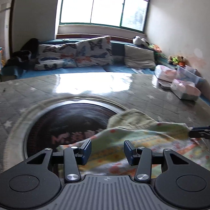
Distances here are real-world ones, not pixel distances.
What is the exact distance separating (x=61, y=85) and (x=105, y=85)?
152mm

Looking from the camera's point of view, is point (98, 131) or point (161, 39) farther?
point (161, 39)

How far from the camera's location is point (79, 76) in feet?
1.525

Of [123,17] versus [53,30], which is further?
[123,17]

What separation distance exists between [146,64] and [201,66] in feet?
3.114

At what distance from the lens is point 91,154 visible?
0.570 ft

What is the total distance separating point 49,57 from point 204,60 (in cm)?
230.3

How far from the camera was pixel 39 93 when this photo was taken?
0.333 metres

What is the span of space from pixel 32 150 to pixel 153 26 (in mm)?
3082

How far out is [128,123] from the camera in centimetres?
24.7

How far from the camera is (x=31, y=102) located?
0.293 m

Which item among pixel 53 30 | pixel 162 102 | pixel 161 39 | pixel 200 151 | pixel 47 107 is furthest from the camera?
pixel 161 39

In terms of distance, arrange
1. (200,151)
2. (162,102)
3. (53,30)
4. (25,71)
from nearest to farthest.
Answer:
(200,151) < (162,102) < (25,71) < (53,30)

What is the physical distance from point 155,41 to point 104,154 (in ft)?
9.260

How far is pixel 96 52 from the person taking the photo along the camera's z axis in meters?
1.701

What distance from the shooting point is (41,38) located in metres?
1.516

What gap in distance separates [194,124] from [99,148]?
311 millimetres

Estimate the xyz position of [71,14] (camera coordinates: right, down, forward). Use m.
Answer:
(-0.722, -1.963, 1.965)

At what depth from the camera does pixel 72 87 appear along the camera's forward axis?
383 mm

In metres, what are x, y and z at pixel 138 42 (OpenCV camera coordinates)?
(0.617, -1.173, 1.973)

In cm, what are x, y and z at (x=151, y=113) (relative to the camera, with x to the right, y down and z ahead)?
(12.7, 2.2, 31.2)

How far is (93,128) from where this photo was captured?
0.248 meters

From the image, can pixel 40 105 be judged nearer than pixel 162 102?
Yes
